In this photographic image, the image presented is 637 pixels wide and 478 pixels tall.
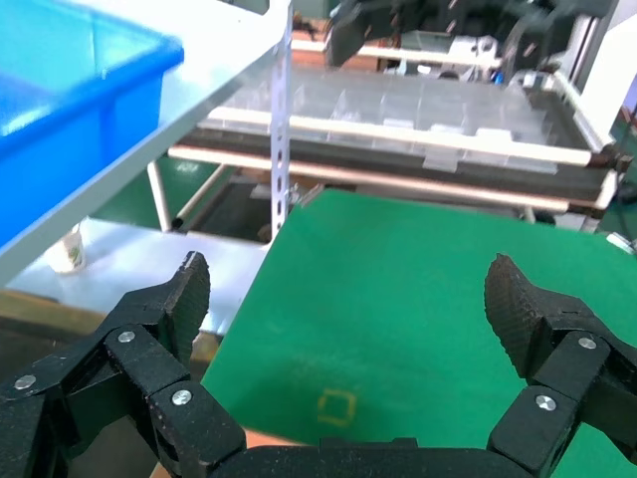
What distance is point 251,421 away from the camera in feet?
1.459

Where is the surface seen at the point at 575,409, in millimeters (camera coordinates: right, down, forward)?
(51, 34, 83)

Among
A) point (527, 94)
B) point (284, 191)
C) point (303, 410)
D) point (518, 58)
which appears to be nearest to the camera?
point (518, 58)

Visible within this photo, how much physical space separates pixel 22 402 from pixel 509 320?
131mm

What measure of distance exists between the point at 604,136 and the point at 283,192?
0.696 m

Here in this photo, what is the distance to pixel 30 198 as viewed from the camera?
8.60 inches

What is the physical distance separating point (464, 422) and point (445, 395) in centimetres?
3.5

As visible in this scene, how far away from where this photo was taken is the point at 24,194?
0.700 ft

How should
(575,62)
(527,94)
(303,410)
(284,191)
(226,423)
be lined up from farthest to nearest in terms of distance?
(575,62) → (527,94) → (284,191) → (303,410) → (226,423)

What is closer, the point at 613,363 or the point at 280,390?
the point at 613,363

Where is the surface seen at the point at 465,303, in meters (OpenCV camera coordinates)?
(0.203, 0.089, 0.593)

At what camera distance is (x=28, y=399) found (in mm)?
87

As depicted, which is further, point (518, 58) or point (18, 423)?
point (518, 58)

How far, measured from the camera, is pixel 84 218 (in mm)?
266

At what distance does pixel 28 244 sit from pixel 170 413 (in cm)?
19.1

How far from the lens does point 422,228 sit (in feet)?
2.378

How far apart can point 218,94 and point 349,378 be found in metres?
0.333

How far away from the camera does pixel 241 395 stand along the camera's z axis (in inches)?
18.46

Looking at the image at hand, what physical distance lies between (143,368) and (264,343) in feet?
1.458

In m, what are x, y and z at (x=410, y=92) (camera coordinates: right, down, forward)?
(0.244, -0.389, 1.144)

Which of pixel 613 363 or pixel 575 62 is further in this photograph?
pixel 575 62

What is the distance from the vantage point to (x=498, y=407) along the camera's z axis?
466 mm

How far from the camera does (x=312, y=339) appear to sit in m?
0.535
